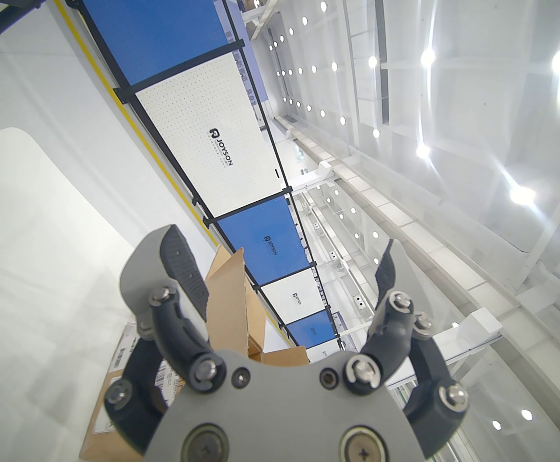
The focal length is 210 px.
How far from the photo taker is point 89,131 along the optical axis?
1.303 m

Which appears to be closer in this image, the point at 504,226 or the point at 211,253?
the point at 211,253

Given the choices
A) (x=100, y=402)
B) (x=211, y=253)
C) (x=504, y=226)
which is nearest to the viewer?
(x=100, y=402)

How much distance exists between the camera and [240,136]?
2181 millimetres

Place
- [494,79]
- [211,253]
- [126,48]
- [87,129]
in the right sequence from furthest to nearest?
[494,79] → [211,253] → [126,48] → [87,129]

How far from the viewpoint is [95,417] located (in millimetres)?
262

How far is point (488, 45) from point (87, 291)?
6503 millimetres

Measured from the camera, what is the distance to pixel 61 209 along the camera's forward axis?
1.132 ft

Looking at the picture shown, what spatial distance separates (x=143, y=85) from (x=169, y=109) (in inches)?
10.61

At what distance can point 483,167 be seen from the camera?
4.624 metres

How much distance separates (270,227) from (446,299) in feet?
20.205

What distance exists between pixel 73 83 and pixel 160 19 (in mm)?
876

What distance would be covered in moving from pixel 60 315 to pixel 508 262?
24.132 ft

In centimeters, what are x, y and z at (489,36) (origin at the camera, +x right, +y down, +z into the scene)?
(391.7, -375.4, 337.5)

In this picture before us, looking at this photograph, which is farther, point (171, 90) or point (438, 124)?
point (438, 124)

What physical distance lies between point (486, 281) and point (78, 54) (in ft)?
27.321

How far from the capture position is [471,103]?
14.097 ft

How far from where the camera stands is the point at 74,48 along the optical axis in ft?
4.399

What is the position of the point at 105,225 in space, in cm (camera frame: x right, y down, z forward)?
(-38.3, -1.1, 42.6)

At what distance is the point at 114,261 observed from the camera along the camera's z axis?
41.8 centimetres

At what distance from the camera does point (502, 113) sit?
3839 millimetres

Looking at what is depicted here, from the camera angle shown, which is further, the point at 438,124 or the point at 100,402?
the point at 438,124

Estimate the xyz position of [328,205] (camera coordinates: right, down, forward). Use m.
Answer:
(1.919, -1.140, 9.307)
